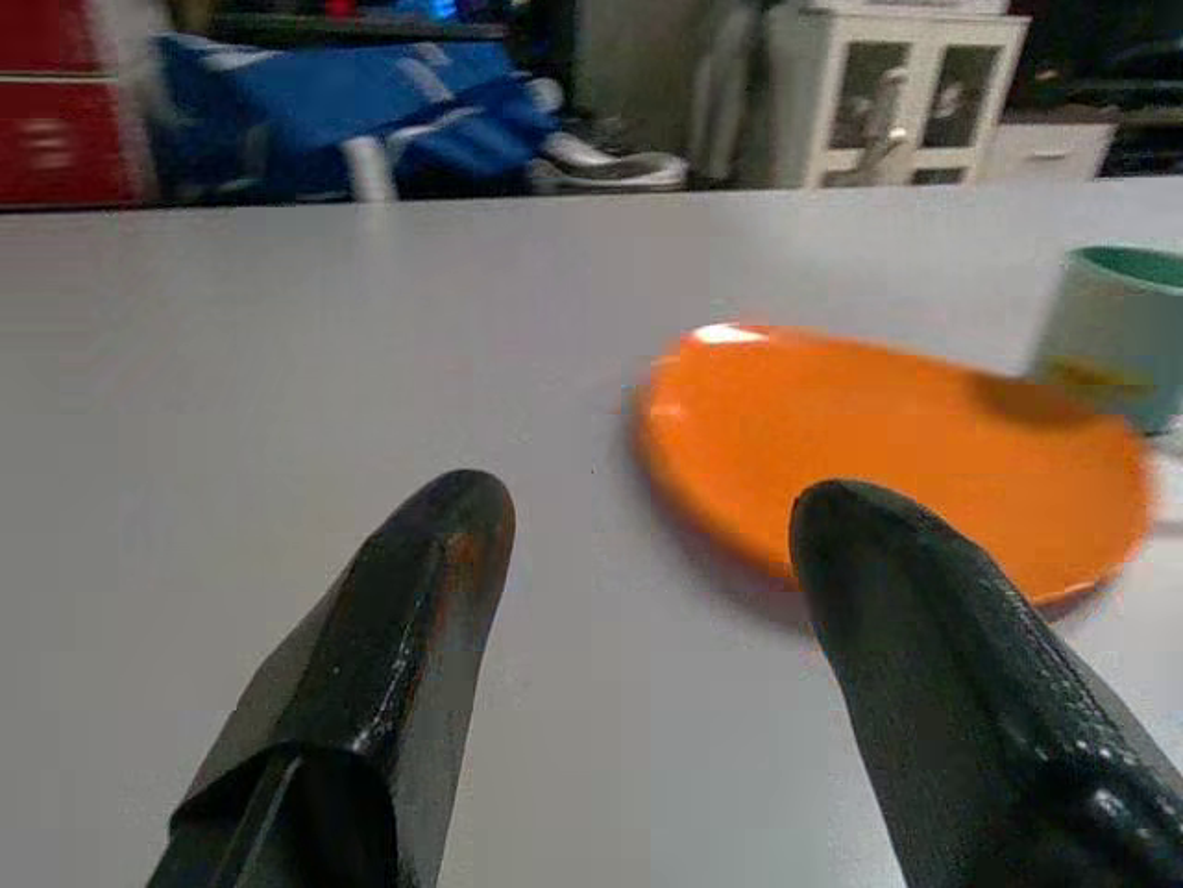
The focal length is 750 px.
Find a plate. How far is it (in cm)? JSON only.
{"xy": [980, 433], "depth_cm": 36.9}
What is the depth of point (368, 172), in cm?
72.7
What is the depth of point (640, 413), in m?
0.372
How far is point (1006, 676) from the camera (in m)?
0.063
